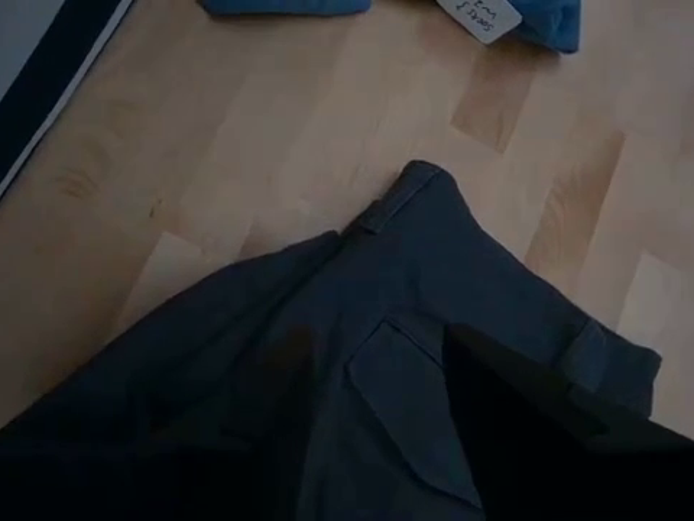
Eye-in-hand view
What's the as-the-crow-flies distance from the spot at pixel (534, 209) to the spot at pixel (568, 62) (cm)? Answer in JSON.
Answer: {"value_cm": 11.6}
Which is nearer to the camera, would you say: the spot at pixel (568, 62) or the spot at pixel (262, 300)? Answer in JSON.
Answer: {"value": "spot at pixel (262, 300)"}
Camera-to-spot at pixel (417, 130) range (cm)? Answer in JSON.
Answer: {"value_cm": 30.8}
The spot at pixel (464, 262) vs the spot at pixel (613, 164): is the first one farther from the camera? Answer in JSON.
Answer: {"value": false}
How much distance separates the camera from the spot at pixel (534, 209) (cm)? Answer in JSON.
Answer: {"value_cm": 32.6}
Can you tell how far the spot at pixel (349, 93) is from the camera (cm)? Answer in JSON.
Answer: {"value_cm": 29.7}
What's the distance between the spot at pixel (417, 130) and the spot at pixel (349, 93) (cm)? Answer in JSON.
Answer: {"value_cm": 5.0}
